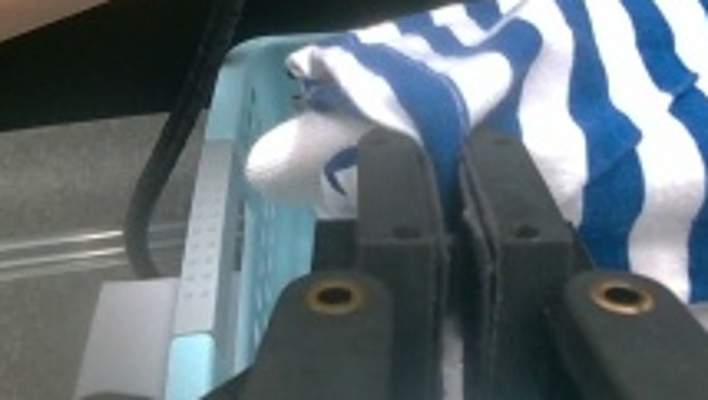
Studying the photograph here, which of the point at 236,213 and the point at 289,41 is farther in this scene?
the point at 289,41

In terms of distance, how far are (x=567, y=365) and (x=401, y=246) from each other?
0.02m

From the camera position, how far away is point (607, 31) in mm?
137

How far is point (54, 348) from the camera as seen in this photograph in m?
1.14

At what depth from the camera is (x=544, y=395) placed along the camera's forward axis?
0.08m

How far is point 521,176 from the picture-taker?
9.0 centimetres

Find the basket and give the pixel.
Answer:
(239, 239)

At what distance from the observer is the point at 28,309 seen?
119.4 cm

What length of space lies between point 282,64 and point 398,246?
0.749 ft

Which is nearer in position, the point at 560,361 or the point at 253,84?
the point at 560,361

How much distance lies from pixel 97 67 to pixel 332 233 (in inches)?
48.59

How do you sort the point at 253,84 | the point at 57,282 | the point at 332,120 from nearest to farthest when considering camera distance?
1. the point at 332,120
2. the point at 253,84
3. the point at 57,282

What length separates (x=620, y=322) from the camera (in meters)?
0.07

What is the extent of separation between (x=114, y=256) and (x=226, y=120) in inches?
42.83

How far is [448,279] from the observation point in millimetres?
88

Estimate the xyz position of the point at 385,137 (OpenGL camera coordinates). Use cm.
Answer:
(0.5, 1.0, -10.9)

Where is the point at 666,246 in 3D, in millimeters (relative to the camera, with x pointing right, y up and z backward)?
(51, -7, -118)

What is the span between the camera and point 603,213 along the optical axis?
115 millimetres
